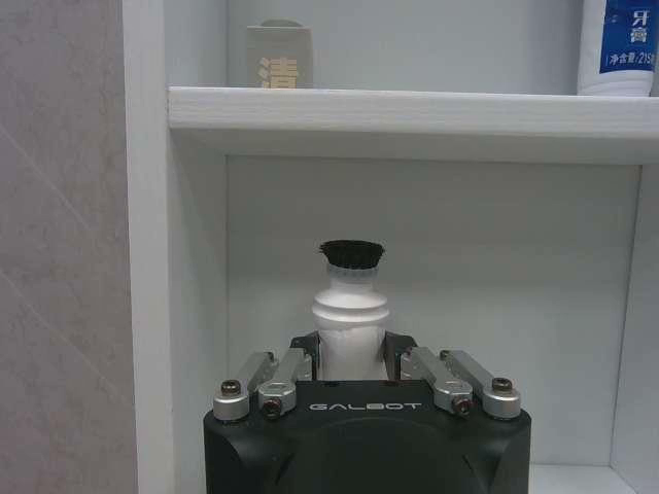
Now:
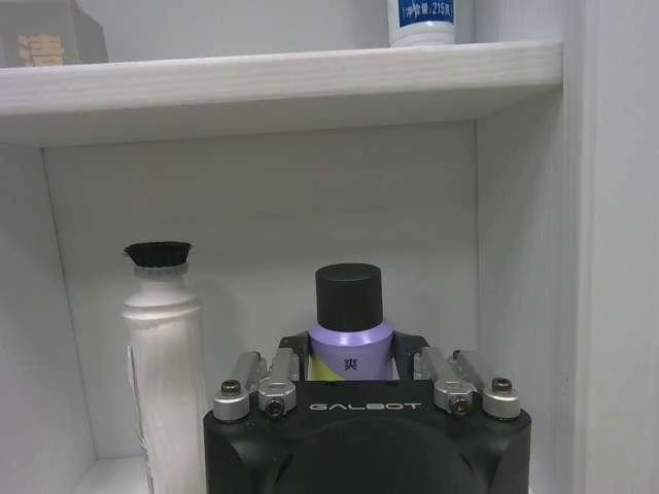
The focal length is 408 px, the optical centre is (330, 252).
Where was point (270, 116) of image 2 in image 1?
[473, 147]
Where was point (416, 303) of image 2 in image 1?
[556, 338]
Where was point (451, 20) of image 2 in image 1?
[653, 69]
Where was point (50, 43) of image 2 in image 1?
[288, 66]
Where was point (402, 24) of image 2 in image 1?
[602, 70]
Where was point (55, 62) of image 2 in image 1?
[287, 83]
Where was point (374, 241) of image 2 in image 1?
[523, 273]
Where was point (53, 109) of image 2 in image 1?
[312, 126]
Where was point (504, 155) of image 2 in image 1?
out of view
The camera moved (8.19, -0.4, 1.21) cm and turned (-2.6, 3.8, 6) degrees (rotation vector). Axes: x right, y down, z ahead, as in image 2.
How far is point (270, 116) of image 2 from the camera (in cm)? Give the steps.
Match in image 1: (473, 147)
Lens distortion: small
Corrected for the turn = (473, 147) rotated by (2.6, -3.8, -6) degrees = (432, 116)
Disparity in x = 432 - 270 = 162 px
Pixels from centre = 432 - 330 = 102 px
Depth = (focal length * move right - pixels from centre * move ahead) / disparity = (408 * 8.19 - 102 * 1.21) / 162 = (3341.52 - 123.42) / 162 = 3218.1 / 162 = 19.9 cm
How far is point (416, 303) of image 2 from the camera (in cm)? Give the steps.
Match in image 1: (556, 338)
Lens distortion: small
Corrected for the turn = (556, 338) rotated by (2.6, -3.8, -6) degrees = (527, 295)
Disparity in x = 527 - 416 = 111 px
Pixels from centre = 527 - 330 = 197 px
Depth = (focal length * move right - pixels from centre * move ahead) / disparity = (408 * 8.19 - 197 * 1.21) / 111 = (3341.52 - 238.37) / 111 = 3103.15 / 111 = 28.0 cm
